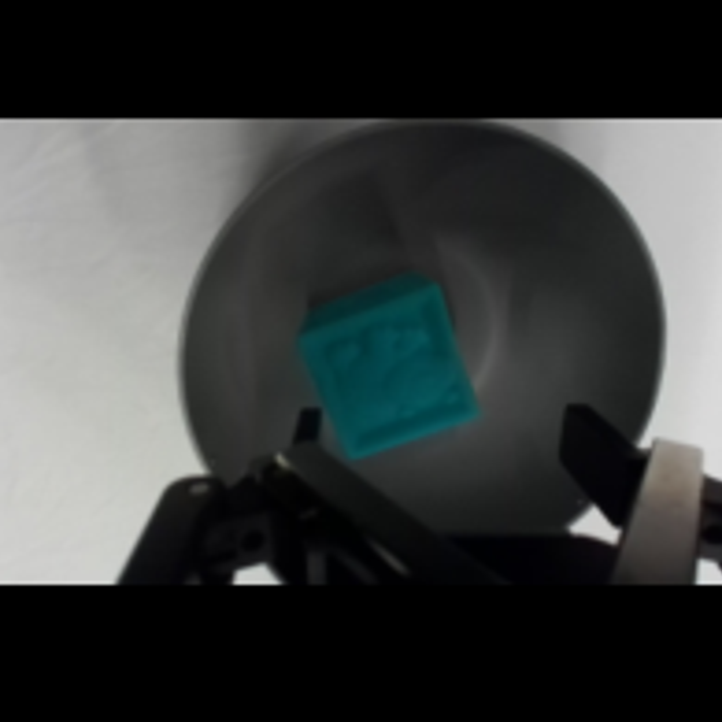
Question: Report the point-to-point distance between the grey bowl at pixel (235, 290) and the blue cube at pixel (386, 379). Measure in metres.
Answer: Straight line: 0.070 meters.

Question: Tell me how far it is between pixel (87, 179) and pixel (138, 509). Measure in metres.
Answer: It comes to 0.164 meters.

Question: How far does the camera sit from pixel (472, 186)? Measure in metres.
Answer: Its depth is about 0.180 meters.

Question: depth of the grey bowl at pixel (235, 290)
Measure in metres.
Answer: I'd estimate 0.177 meters.

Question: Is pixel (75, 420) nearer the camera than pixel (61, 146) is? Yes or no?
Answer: No.

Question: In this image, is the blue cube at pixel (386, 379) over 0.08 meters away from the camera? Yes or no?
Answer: Yes.

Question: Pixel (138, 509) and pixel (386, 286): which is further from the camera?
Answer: Pixel (138, 509) lies farther out.

